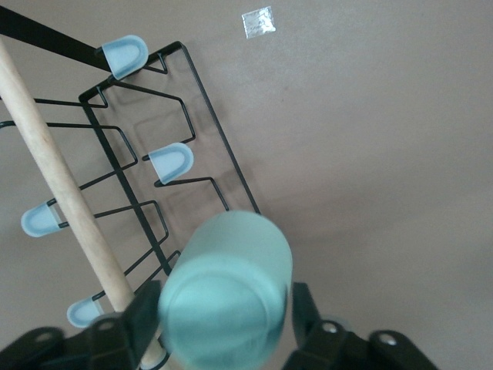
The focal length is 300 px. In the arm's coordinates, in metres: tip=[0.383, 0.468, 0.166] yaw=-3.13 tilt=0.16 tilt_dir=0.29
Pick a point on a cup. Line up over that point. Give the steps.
Cup: at (227, 297)
Spot straight below the gripper: (228, 294)
Gap right in the image ≈ 0.006 m
Gap up in the image ≈ 0.015 m
Image right, in the arm's axes = (cos(yaw), sin(yaw)) = (cos(-3.13), sin(-3.13)) = (-1.000, -0.012)
Image up, in the arm's axes = (-sin(yaw), cos(yaw)) = (0.012, -1.000)
Move = gap right · image right + gap up · image up = 0.006 · (-1.000, -0.012) + 0.015 · (0.012, -1.000) = (-0.006, -0.015) m
Target = tip + move = (0.383, 0.468) + (-0.006, -0.015) = (0.377, 0.453) m
Length of the move = √((-0.006)² + (-0.015)²) = 0.016 m
Lined up already (within 0.02 m)? 0.016 < 0.02, so yes
